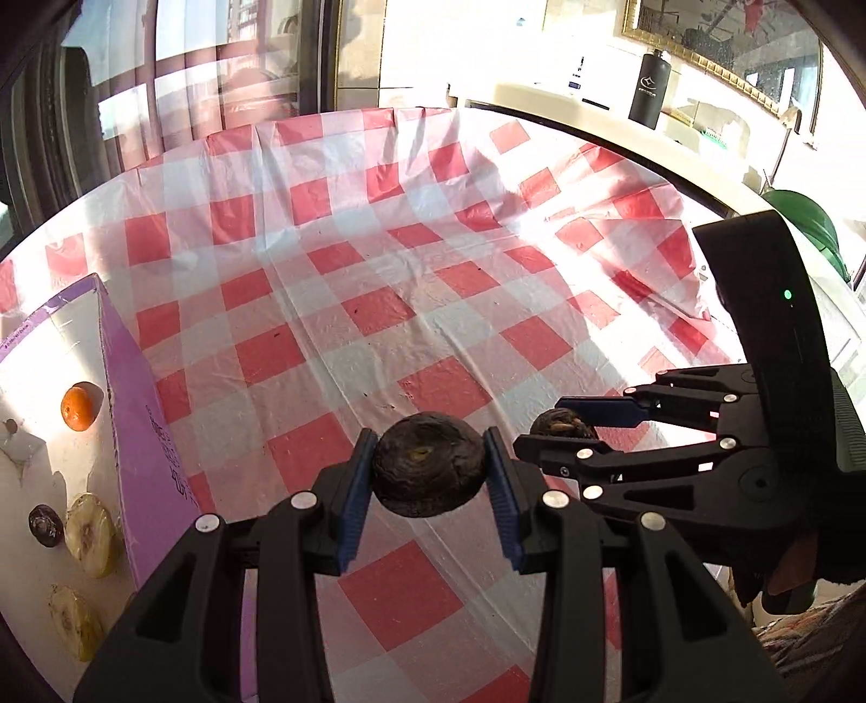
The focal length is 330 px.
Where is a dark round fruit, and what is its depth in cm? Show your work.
Location: (428, 462)
Edge pixels: (373, 464), (483, 464)
Apparent size = 483 - 373 = 110 px
Real size ≈ 3.5 cm
Depth = focal length * real size / apparent size = 330 * 3.5 / 110 = 10.5 cm
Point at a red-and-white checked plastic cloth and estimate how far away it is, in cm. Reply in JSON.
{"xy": [317, 279], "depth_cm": 34.4}
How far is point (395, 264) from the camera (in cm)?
37.3
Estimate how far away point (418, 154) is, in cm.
42.9
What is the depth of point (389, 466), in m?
0.101
